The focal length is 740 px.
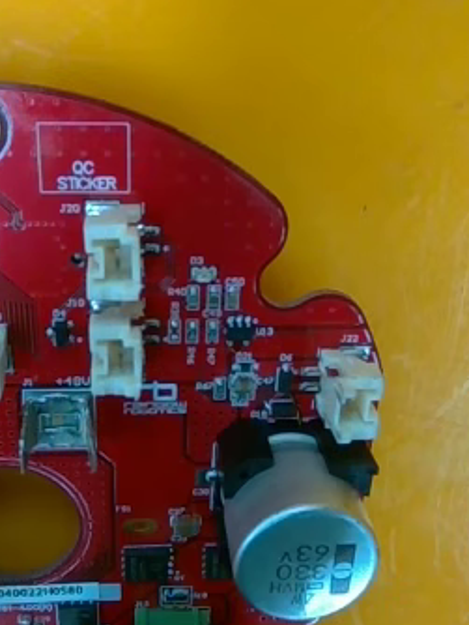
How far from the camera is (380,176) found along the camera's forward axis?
3.70 inches

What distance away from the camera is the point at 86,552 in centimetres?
9.2

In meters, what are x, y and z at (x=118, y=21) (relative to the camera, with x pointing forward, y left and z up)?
(0.085, 0.014, 0.034)

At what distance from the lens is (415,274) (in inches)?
3.86

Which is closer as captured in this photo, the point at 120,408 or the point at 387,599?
the point at 120,408

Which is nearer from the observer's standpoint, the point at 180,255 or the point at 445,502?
the point at 180,255

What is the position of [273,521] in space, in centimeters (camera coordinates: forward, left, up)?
(7.7, -0.4, -2.2)

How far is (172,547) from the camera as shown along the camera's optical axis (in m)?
0.093

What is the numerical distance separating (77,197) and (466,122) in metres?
0.050

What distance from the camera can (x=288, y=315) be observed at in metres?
0.085

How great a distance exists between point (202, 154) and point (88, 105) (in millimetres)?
13

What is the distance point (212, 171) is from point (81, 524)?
0.047 meters

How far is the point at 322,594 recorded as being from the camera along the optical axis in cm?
8.1

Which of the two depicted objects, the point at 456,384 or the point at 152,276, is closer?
the point at 152,276

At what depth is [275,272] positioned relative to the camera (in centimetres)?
9.5

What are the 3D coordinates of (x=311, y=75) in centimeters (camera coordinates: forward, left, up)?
(9.0, -0.9, 2.8)

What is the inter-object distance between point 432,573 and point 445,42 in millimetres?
74

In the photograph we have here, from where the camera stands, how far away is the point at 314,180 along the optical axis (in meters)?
0.093

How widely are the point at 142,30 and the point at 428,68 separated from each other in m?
0.035

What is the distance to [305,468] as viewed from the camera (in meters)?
0.082
